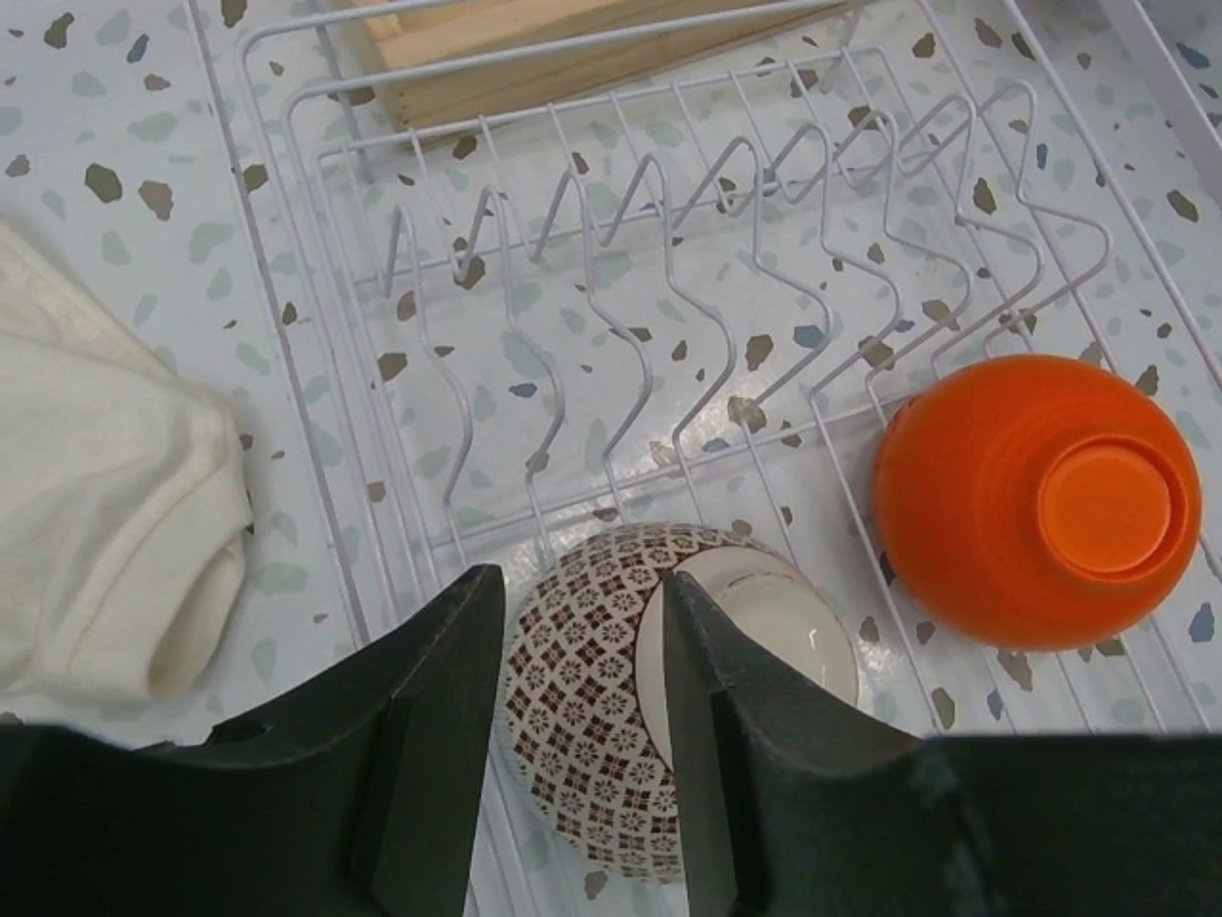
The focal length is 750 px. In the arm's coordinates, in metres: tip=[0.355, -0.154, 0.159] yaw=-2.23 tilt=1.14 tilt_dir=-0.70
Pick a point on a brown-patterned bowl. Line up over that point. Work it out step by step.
Brown-patterned bowl: at (583, 707)
Where the gripper would land: (569, 618)
Error right in the picture ≈ 0.004 m
Error up in the picture ≈ -0.025 m
Picture right, in the arm's axes = (cos(yaw), sin(yaw)) = (cos(-2.23), sin(-2.23)) = (-0.612, -0.790)
Picture up, in the arm's axes = (-sin(yaw), cos(yaw)) = (0.790, -0.612)
Move = error right × picture right + error up × picture up = 0.004 × (-0.612, -0.790) + (-0.025) × (0.790, -0.612) = (-0.022, 0.012) m
Target = tip + move = (0.355, -0.154) + (-0.022, 0.012) = (0.333, -0.142) m
Distance to move = √((-0.022)² + 0.012²) = 0.025 m
Already lined up (within 0.02 m)? 0.025 ≥ 0.02, so no
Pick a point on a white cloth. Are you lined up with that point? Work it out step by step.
White cloth: at (96, 516)
Where the gripper would land: (569, 618)
Error right in the picture ≈ -0.157 m
Error up in the picture ≈ 0.034 m
Picture right, in the arm's axes = (cos(yaw), sin(yaw)) = (cos(-2.23), sin(-2.23)) = (-0.612, -0.790)
Picture up, in the arm's axes = (-sin(yaw), cos(yaw)) = (0.790, -0.612)
Move = error right × picture right + error up × picture up = -0.157 × (-0.612, -0.790) + 0.034 × (0.790, -0.612) = (0.123, 0.103) m
Target = tip + move = (0.355, -0.154) + (0.123, 0.103) = (0.478, -0.051) m
Distance to move = √(0.123² + 0.103²) = 0.160 m
Lined up (within 0.02 m)? 0.160 ≥ 0.02, so no
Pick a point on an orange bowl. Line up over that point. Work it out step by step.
Orange bowl: at (1032, 501)
Where the gripper would land: (569, 618)
Error right in the picture ≈ 0.146 m
Error up in the picture ≈ 0.037 m
Picture right, in the arm's axes = (cos(yaw), sin(yaw)) = (cos(-2.23), sin(-2.23)) = (-0.612, -0.790)
Picture up, in the arm's axes = (-sin(yaw), cos(yaw)) = (0.790, -0.612)
Move = error right × picture right + error up × picture up = 0.146 × (-0.612, -0.790) + 0.037 × (0.790, -0.612) = (-0.060, -0.138) m
Target = tip + move = (0.355, -0.154) + (-0.060, -0.138) = (0.295, -0.292) m
Distance to move = √((-0.060)² + (-0.138)²) = 0.150 m
Already lined up (within 0.02 m)? 0.150 ≥ 0.02, so no
